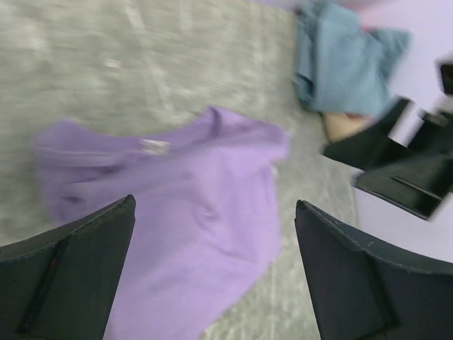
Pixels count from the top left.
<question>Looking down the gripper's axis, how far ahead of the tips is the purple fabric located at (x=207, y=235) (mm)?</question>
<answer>63</answer>
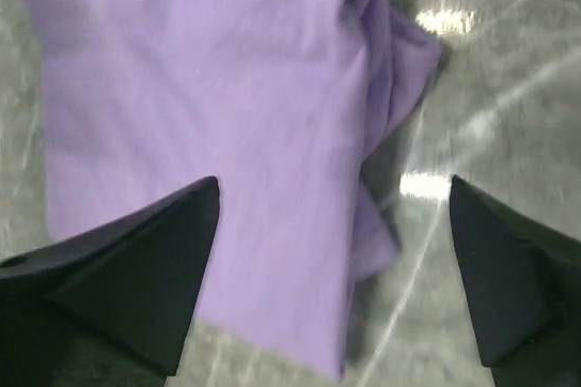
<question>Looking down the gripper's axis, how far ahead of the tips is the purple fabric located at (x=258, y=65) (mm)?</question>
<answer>73</answer>
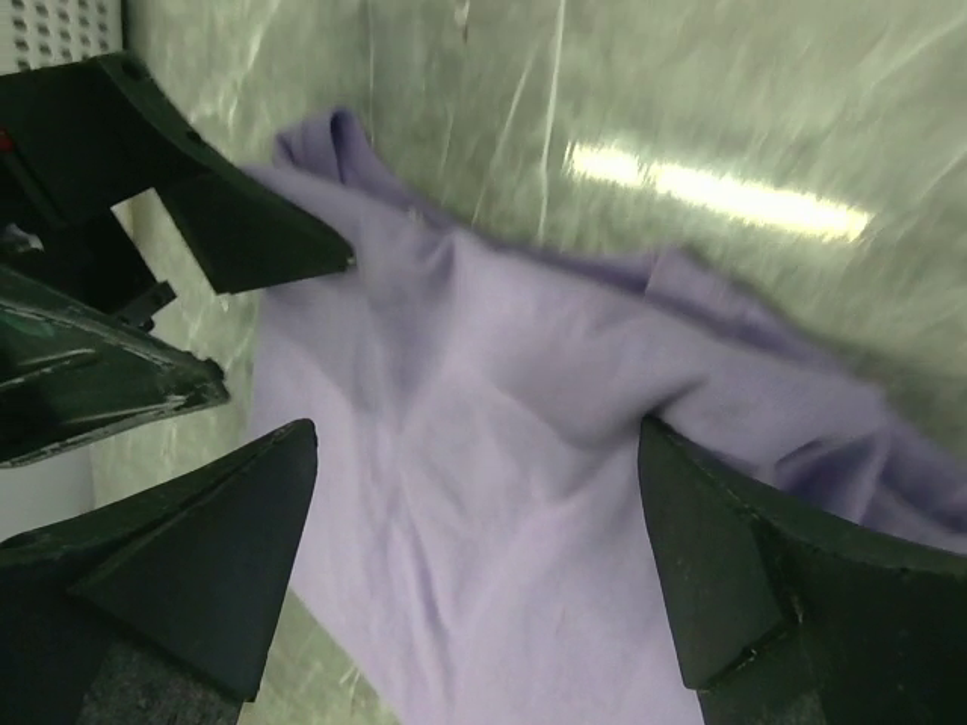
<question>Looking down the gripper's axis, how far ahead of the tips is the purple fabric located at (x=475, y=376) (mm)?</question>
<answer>43</answer>
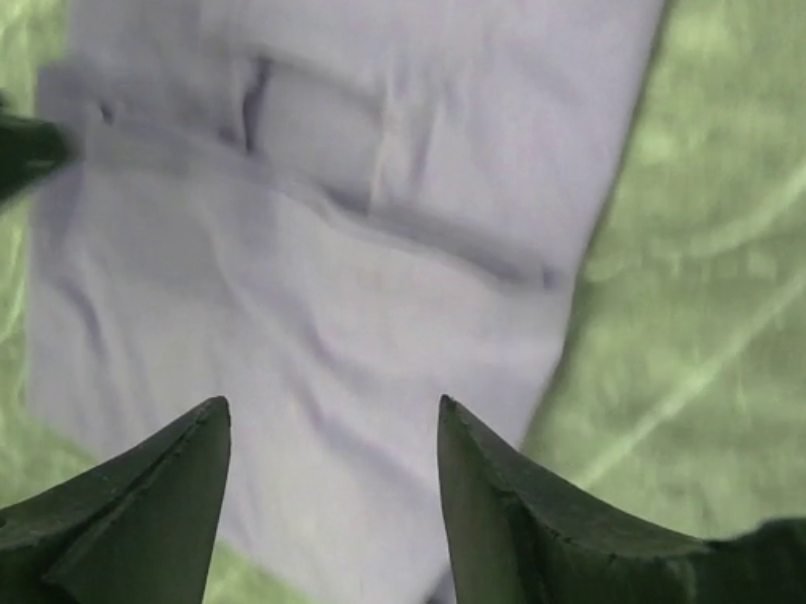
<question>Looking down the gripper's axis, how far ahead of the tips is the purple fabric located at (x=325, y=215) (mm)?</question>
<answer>128</answer>
